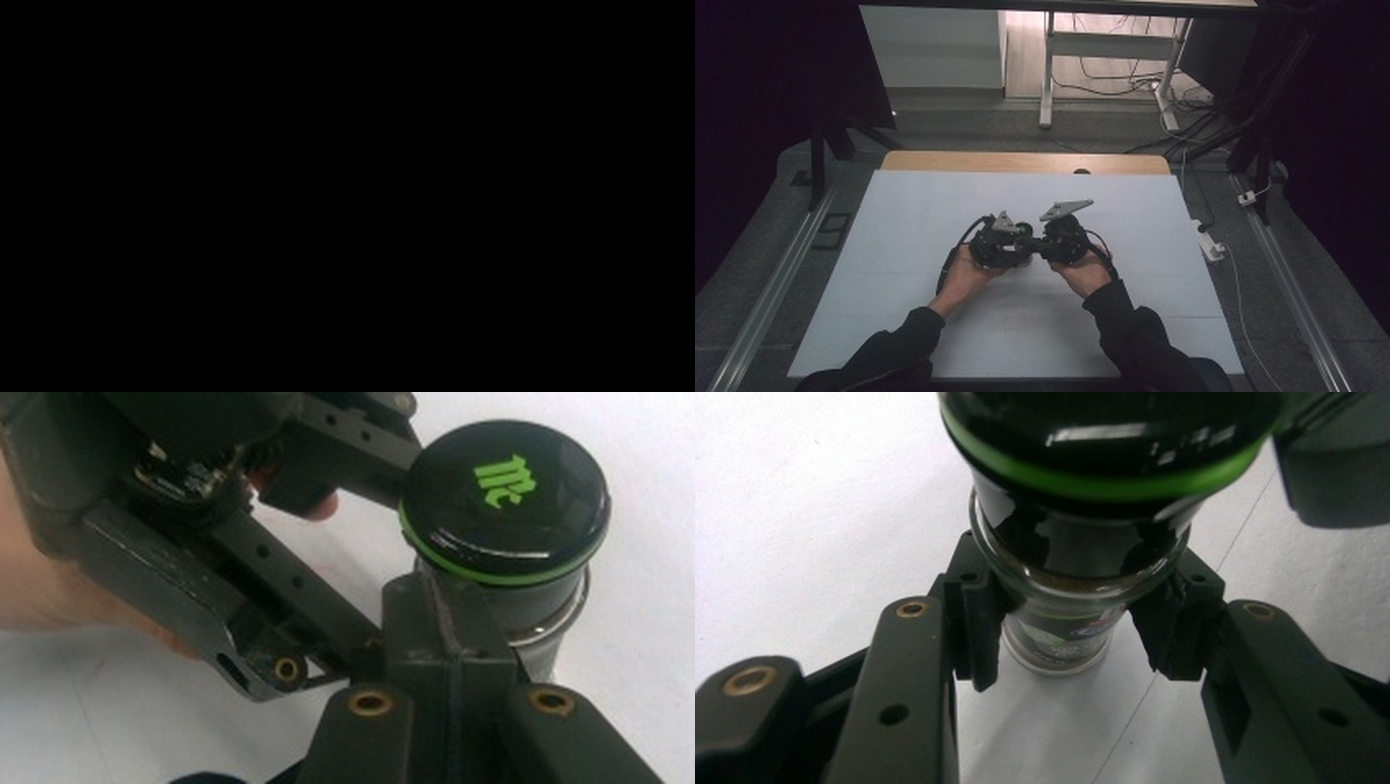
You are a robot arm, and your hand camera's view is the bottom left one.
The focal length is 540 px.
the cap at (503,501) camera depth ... 99 millimeters.
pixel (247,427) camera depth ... 86 millimeters.
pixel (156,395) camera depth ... 86 millimeters.
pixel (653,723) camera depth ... 174 millimeters.
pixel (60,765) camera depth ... 208 millimeters.
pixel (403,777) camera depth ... 57 millimeters.
